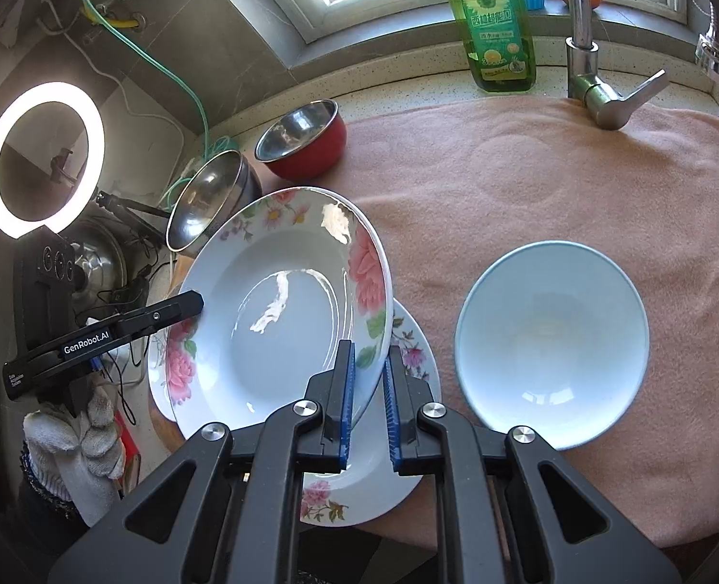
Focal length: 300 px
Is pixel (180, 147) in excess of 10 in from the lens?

Yes.

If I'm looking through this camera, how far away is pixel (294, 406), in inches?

Roughly 3.2 in.

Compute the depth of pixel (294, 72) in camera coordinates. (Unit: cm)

41.3 cm, roughly.

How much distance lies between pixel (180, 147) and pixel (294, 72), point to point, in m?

I get 0.369 m.

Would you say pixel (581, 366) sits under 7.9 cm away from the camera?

No.

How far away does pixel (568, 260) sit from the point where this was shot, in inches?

5.3 in, roughly.

